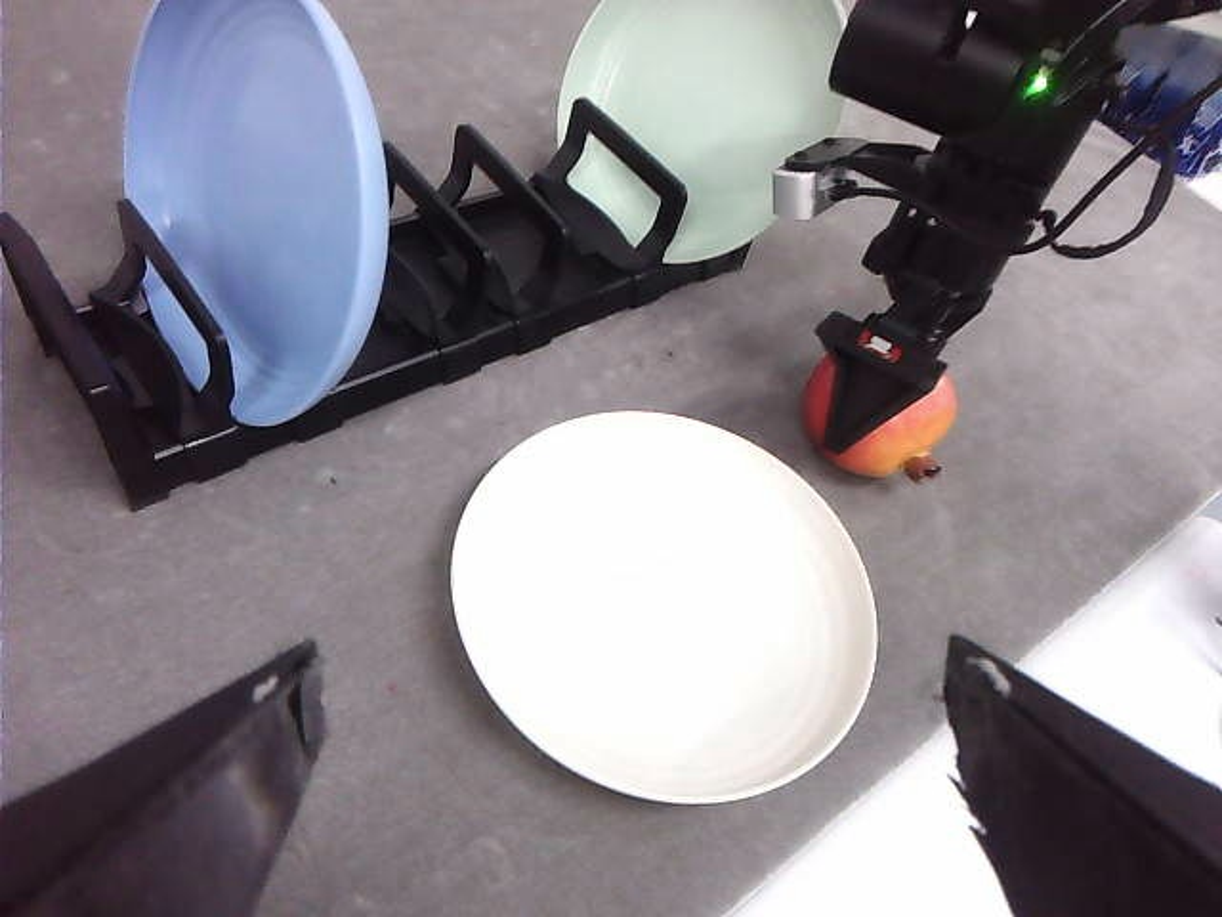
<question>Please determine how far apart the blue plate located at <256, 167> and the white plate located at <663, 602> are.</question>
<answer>about 28.3 cm</answer>
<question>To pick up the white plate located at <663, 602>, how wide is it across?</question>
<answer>about 20.5 cm</answer>
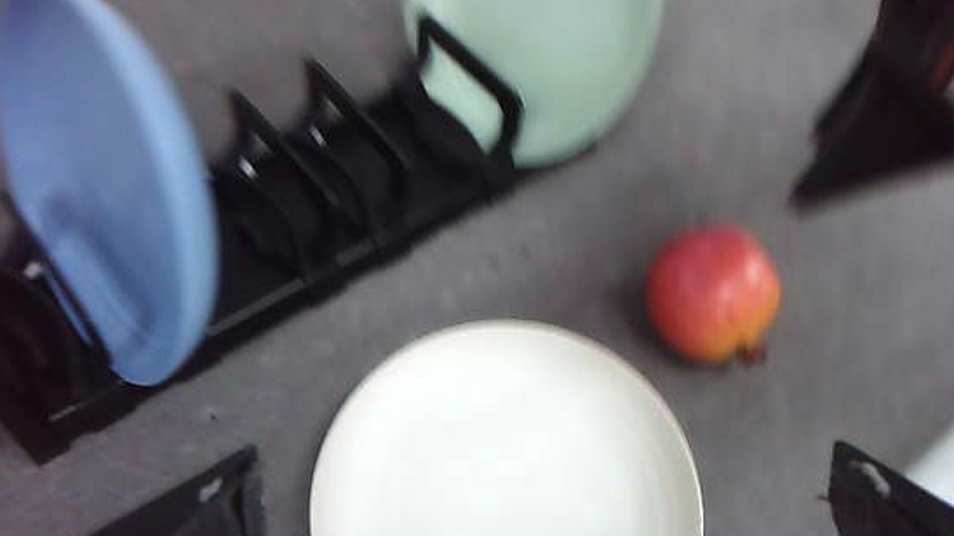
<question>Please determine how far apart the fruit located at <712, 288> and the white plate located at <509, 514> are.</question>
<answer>about 17.3 cm</answer>
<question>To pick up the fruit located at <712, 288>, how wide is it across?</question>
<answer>about 8.0 cm</answer>
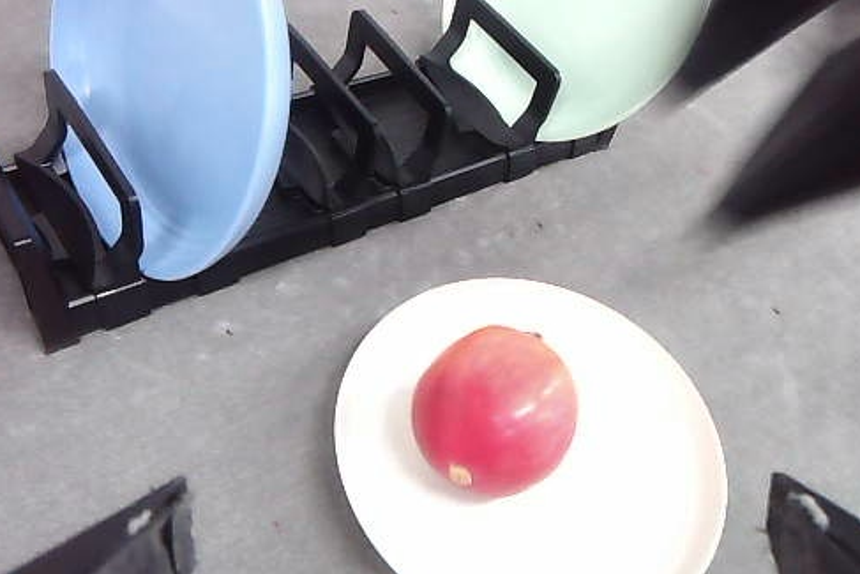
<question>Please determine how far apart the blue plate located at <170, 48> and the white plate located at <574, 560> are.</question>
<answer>about 33.2 cm</answer>
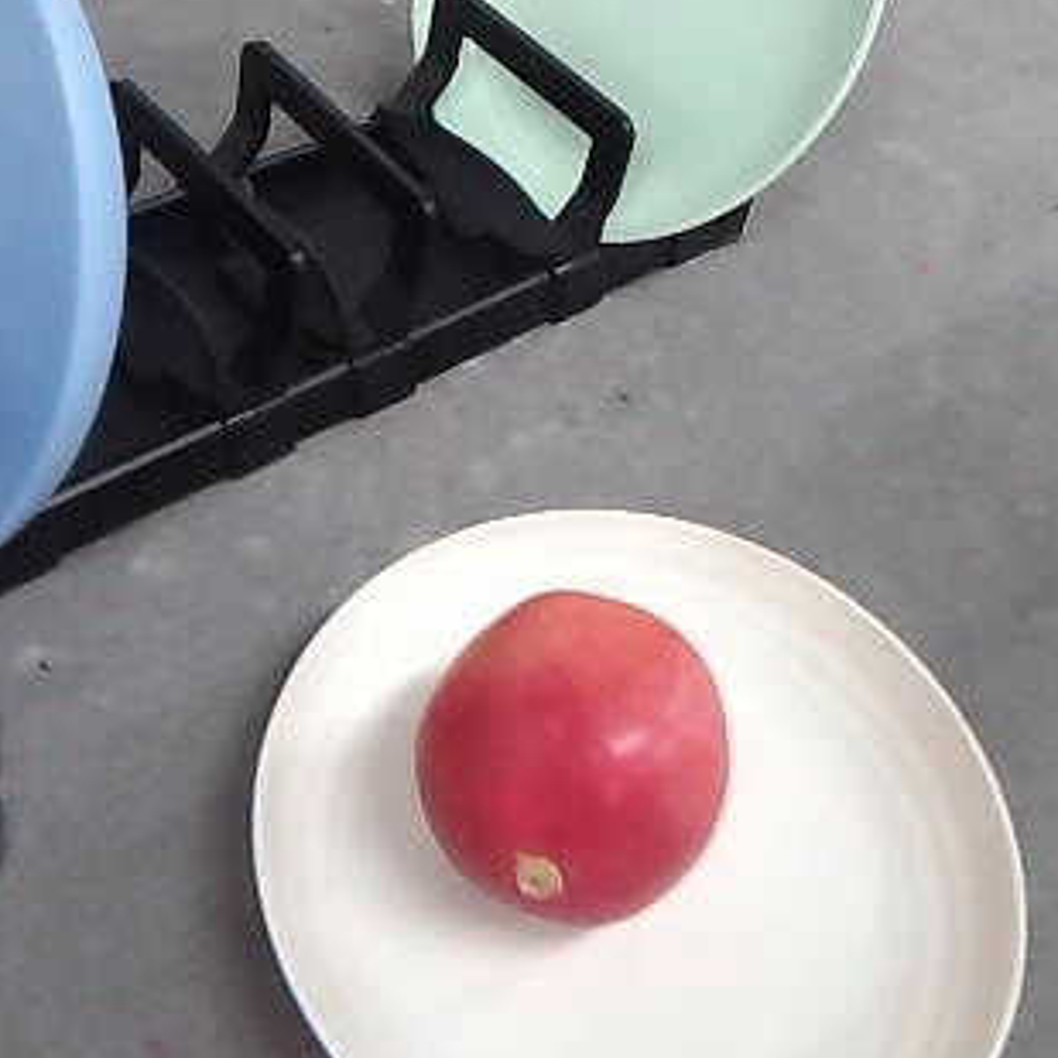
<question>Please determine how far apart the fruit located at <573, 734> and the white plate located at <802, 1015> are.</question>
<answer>about 10.5 cm</answer>
